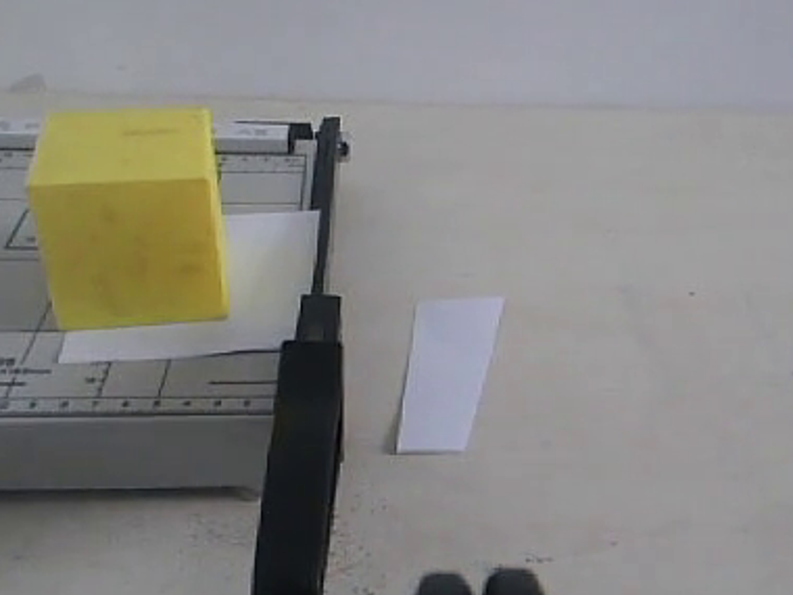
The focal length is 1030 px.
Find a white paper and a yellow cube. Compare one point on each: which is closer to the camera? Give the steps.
White paper: pixel (453, 328), depth ≈ 46.1 cm
Yellow cube: pixel (124, 182), depth ≈ 35.1 cm
Comparison: 35.1 < 46.1
Closer: yellow cube
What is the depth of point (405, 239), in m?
0.52
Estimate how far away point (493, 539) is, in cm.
36.0
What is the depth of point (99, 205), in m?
0.35
